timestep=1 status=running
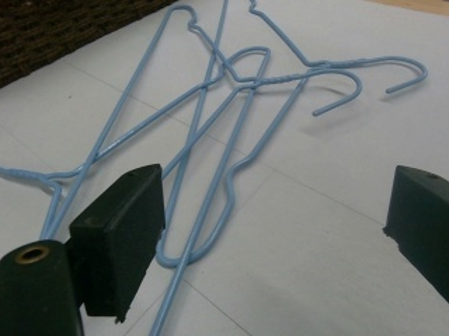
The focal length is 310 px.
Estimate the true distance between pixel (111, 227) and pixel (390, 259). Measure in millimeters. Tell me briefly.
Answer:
distance from pixel (111, 227) to pixel (390, 259) is roughly 149 millimeters
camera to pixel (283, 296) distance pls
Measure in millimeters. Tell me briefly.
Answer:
The distance from the camera to pixel (283, 296) is 152 millimeters.
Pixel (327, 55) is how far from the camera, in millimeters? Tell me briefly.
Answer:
The scene depth at pixel (327, 55) is 297 millimeters.
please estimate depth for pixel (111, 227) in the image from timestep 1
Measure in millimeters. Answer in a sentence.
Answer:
Relative to the camera, pixel (111, 227) in the image from timestep 1 sits at a depth of 65 millimeters.
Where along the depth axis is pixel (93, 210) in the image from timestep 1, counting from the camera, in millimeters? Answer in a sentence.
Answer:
The range from the camera to pixel (93, 210) in the image from timestep 1 is 71 millimeters.
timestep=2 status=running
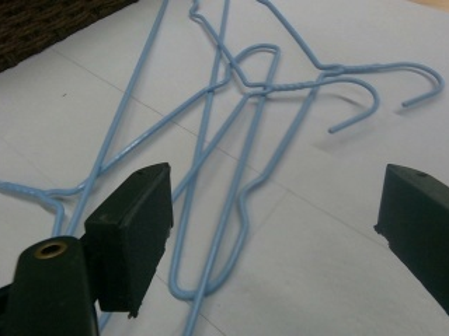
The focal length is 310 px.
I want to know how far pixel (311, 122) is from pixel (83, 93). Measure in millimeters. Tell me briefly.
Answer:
The 3D distance between pixel (311, 122) and pixel (83, 93) comes to 197 millimeters.
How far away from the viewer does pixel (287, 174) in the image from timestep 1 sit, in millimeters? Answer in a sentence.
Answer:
Pixel (287, 174) in the image from timestep 1 has a depth from the camera of 204 millimeters.
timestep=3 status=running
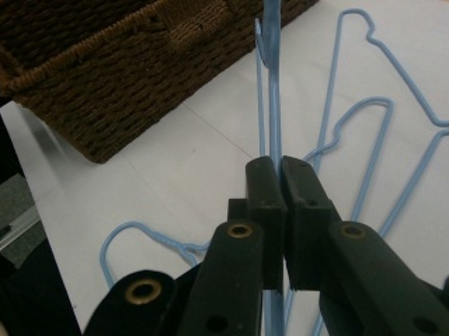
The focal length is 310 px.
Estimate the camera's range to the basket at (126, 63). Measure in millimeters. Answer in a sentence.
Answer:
The estimated depth of the basket at (126, 63) from the camera is 310 millimeters.
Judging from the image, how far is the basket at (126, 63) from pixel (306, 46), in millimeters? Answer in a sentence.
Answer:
The segment joining the basket at (126, 63) and pixel (306, 46) has a length of 208 millimeters.
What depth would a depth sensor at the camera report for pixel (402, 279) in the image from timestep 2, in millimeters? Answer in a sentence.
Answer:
Pixel (402, 279) in the image from timestep 2 lies at roughly 161 millimeters from the camera.
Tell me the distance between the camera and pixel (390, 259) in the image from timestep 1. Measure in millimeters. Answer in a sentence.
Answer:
Relative to the camera, pixel (390, 259) in the image from timestep 1 sits at a depth of 156 millimeters.
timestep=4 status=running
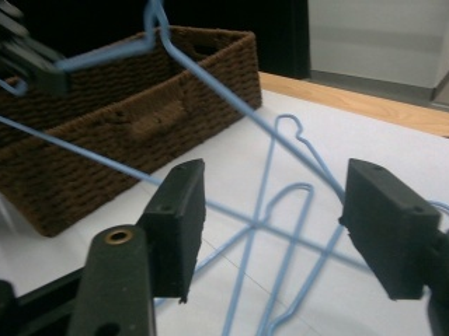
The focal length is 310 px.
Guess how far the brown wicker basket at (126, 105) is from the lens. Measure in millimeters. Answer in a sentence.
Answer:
Measured from the camera, the brown wicker basket at (126, 105) is 366 millimeters away.
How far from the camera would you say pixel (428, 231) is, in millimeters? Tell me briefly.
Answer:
The camera is separated from pixel (428, 231) by 66 millimeters.
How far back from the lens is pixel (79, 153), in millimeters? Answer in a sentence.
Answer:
From the viewpoint of this photo, pixel (79, 153) is 349 millimeters away.
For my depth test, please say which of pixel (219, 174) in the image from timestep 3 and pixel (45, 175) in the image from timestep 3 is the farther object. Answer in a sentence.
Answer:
Of pixel (219, 174) in the image from timestep 3 and pixel (45, 175) in the image from timestep 3, the more remote from the camera is pixel (45, 175) in the image from timestep 3.
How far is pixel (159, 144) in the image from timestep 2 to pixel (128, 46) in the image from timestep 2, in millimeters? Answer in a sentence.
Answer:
The estimated distance from pixel (128, 46) in the image from timestep 2 to pixel (159, 144) in the image from timestep 2 is 138 millimeters.
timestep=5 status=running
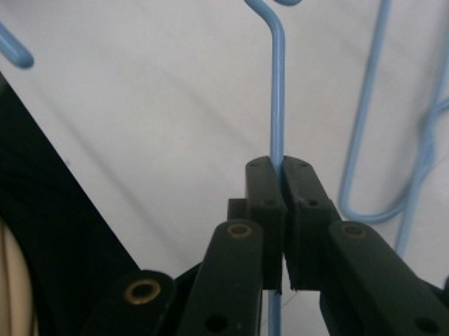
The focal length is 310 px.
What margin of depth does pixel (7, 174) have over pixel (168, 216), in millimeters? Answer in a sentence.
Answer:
From the viewpoint, pixel (7, 174) is farther than pixel (168, 216) by approximately 131 millimeters.
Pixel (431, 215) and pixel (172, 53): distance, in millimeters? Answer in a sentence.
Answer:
In the real scene, pixel (431, 215) and pixel (172, 53) are separated by 181 millimeters, point to point.
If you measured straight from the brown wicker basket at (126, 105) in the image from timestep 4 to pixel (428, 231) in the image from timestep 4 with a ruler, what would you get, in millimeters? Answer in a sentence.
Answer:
In the real scene, the brown wicker basket at (126, 105) in the image from timestep 4 and pixel (428, 231) in the image from timestep 4 are separated by 351 millimeters, point to point.
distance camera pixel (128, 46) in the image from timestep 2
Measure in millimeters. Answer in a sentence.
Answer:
Measured from the camera, pixel (128, 46) in the image from timestep 2 is 312 millimeters away.
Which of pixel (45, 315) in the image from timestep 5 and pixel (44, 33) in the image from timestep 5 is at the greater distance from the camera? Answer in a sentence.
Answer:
Of the two, pixel (45, 315) in the image from timestep 5 and pixel (44, 33) in the image from timestep 5, the farther is pixel (45, 315) in the image from timestep 5.
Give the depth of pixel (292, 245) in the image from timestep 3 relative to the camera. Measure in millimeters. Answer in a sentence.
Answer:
Along the camera's viewing axis, pixel (292, 245) in the image from timestep 3 is 76 millimeters out.
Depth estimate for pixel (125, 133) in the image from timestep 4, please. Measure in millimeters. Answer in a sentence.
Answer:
The distance from the camera to pixel (125, 133) in the image from timestep 4 is 380 millimeters.
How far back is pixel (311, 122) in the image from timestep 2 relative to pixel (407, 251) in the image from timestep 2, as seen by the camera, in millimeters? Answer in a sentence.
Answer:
Measured from the camera, pixel (311, 122) in the image from timestep 2 sits behind pixel (407, 251) in the image from timestep 2 by 153 millimeters.
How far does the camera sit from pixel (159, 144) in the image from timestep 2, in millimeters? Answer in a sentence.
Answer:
From the lens, pixel (159, 144) in the image from timestep 2 is about 234 millimeters away.
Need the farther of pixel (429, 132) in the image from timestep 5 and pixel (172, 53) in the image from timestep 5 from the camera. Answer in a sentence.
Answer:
Ranking pixel (429, 132) in the image from timestep 5 and pixel (172, 53) in the image from timestep 5 by depth, the farther comes out as pixel (172, 53) in the image from timestep 5.
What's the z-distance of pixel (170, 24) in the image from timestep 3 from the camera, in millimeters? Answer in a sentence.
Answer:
Along the camera's viewing axis, pixel (170, 24) in the image from timestep 3 is 311 millimeters out.
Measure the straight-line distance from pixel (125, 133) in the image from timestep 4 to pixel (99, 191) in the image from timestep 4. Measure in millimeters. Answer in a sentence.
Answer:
The Euclidean distance from pixel (125, 133) in the image from timestep 4 to pixel (99, 191) in the image from timestep 4 measures 79 millimeters.
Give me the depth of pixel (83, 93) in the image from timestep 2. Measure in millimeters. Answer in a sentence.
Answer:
The distance from the camera to pixel (83, 93) in the image from timestep 2 is 275 millimeters.
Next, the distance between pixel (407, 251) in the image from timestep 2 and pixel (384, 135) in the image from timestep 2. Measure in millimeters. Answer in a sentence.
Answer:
Measured point to point, pixel (407, 251) in the image from timestep 2 and pixel (384, 135) in the image from timestep 2 are 163 millimeters apart.
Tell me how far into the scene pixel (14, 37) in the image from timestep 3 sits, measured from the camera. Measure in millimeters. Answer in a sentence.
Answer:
The distance from the camera to pixel (14, 37) in the image from timestep 3 is 449 millimeters.
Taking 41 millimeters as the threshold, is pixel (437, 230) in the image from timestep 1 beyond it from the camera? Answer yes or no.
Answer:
yes
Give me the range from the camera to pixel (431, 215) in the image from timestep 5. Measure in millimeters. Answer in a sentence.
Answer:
Relative to the camera, pixel (431, 215) in the image from timestep 5 sits at a depth of 149 millimeters.
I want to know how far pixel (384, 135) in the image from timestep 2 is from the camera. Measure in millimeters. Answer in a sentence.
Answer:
Seen from the camera, pixel (384, 135) in the image from timestep 2 lies at a depth of 222 millimeters.
